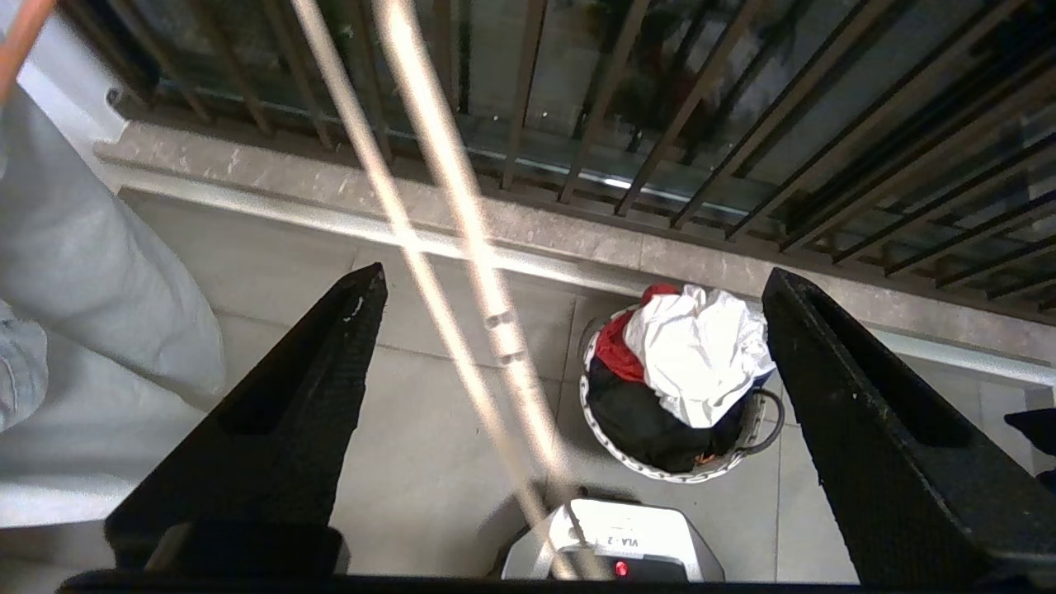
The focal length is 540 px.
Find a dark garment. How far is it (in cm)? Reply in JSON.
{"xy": [647, 431], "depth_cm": 105.5}
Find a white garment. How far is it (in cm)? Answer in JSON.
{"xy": [695, 332], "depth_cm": 97.3}
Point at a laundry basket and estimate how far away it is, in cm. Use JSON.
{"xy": [716, 467], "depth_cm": 103.1}
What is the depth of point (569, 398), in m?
1.37
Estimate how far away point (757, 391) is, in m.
1.07
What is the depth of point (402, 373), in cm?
134.3
